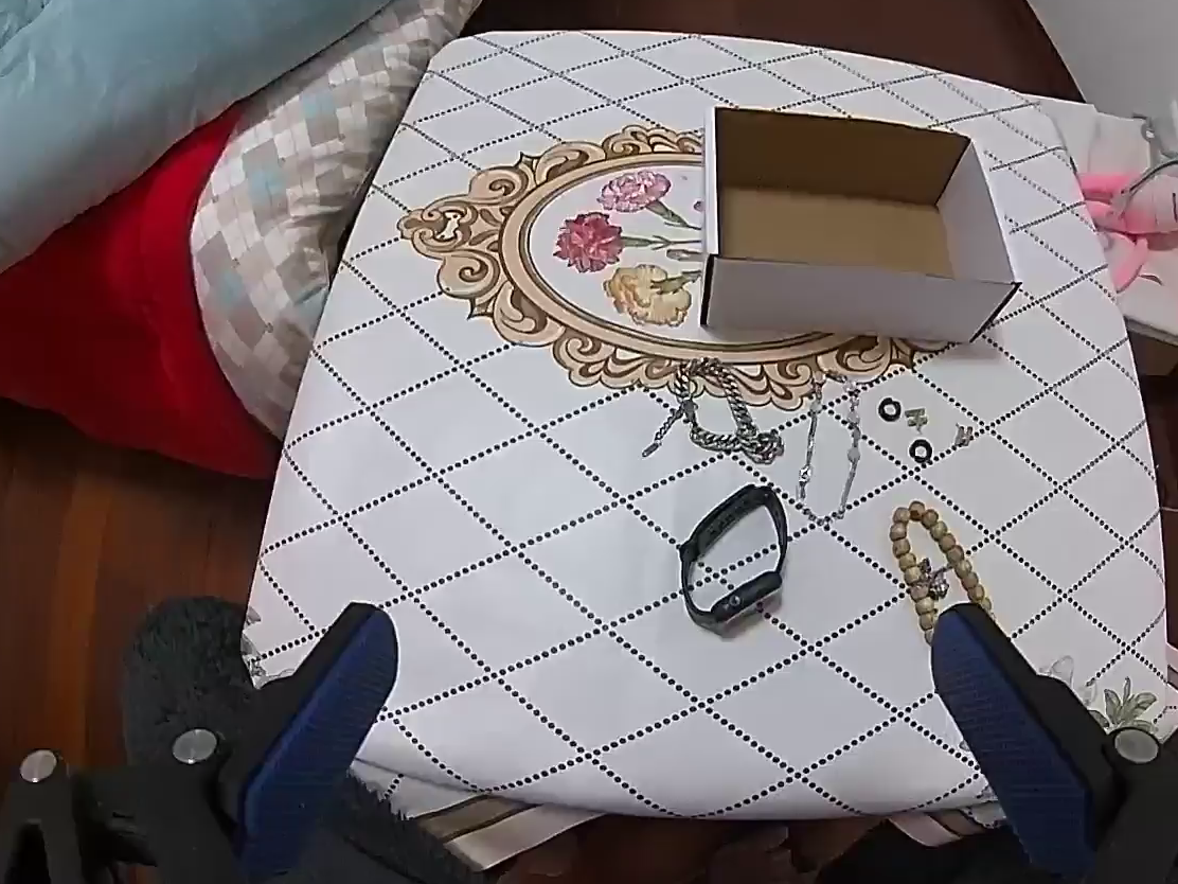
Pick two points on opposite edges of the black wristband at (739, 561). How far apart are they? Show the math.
Actual span ≈ 5.2 cm
Endpoints: (703, 519), (769, 596)
Apparent span = √((769 - 703)² + (596 - 519)²) = 101 px
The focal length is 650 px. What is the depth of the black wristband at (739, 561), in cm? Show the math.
Depth = focal length × actual span / apparent span = 650 × 5.2 / 101 = 33.5 cm
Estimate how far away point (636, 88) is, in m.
0.463
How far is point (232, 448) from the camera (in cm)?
52.5
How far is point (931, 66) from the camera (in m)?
1.145
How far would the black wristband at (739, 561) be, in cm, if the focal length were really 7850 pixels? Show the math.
Depth = focal length × actual span / apparent span = 7850 × 5.2 / 101 = 404.2 cm
